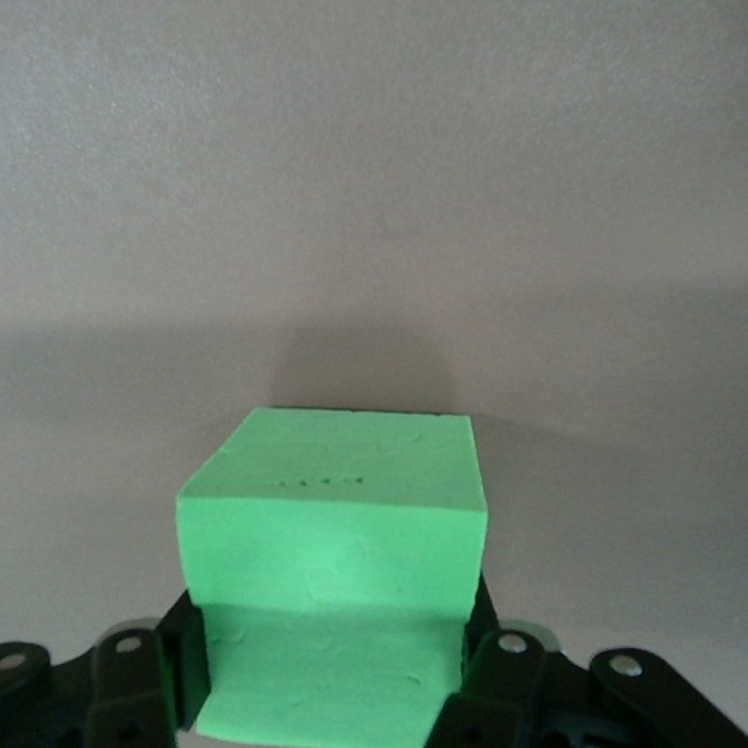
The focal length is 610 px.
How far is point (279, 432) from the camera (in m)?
0.153
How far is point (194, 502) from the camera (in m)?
0.118
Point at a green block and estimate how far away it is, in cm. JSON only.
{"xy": [331, 529], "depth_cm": 11.8}
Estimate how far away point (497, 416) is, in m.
0.175
